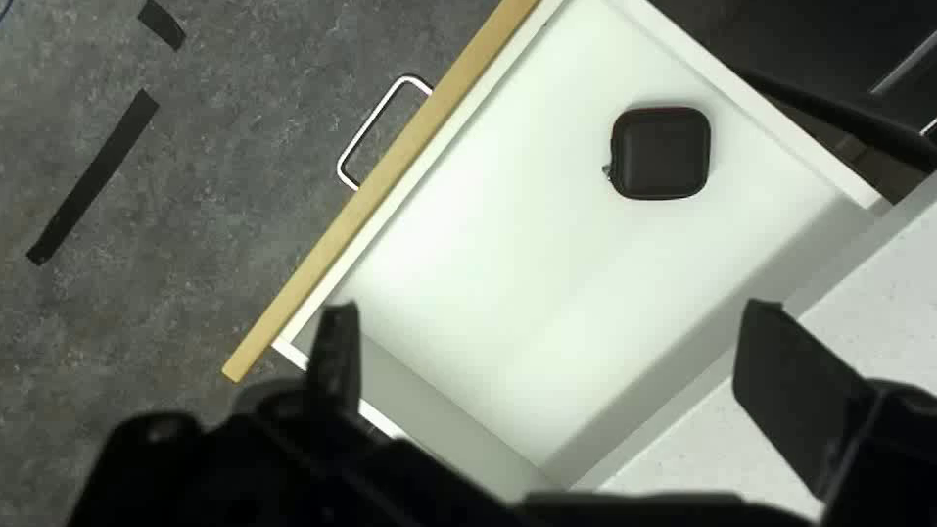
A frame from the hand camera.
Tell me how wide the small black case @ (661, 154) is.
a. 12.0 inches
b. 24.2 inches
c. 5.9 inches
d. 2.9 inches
d
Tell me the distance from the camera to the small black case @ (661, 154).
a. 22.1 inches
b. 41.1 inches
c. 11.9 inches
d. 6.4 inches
a
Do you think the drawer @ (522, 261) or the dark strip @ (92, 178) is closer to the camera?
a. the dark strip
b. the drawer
b
